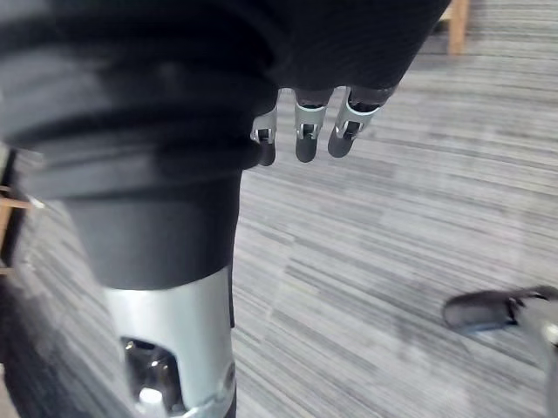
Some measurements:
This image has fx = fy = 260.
the spot at pixel column 61, row 52 or the spot at pixel column 355, row 394 nearer to camera spot at pixel column 61, row 52
Estimate depth: the spot at pixel column 389, row 277. (Unit: inches) 23.3
What's the depth to the spot at pixel column 525, row 352 in inches? 18.0
In this picture, how far from the camera is the spot at pixel column 544, row 235 in inches? 18.6
